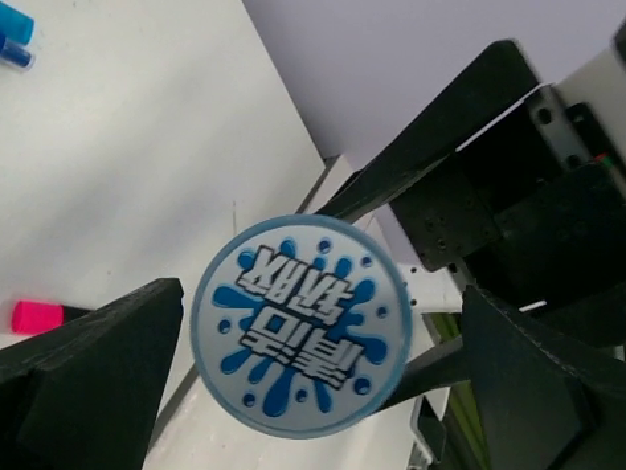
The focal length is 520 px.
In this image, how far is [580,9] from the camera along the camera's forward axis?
596 millimetres

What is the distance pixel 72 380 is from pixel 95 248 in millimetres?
416

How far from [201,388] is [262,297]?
43.9 cm

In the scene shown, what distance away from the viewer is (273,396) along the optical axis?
14.7cm

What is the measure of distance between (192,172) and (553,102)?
0.46 m

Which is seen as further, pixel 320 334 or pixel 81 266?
pixel 81 266

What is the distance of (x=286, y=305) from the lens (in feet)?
0.50

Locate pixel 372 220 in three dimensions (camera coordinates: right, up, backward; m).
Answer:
(0.103, 0.025, -0.891)

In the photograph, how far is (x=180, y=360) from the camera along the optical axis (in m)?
0.54

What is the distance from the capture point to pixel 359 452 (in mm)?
805

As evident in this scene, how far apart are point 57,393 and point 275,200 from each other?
628 mm

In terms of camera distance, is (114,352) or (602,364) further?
(114,352)

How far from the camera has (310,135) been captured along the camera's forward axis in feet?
2.81

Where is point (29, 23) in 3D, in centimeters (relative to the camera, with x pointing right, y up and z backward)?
(-23.5, 17.6, -43.9)

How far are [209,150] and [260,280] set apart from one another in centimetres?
48.9

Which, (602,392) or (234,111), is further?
(234,111)

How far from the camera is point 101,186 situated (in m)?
0.49

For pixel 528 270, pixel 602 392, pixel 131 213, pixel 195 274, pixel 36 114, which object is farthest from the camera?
pixel 195 274

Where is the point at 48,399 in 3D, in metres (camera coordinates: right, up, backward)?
(-0.042, -0.026, -0.085)

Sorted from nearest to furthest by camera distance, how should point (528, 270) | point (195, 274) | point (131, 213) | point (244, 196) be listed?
point (528, 270) → point (131, 213) → point (195, 274) → point (244, 196)

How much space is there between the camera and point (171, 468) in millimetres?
507

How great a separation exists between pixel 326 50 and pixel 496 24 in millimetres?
240

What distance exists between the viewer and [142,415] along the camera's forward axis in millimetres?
124
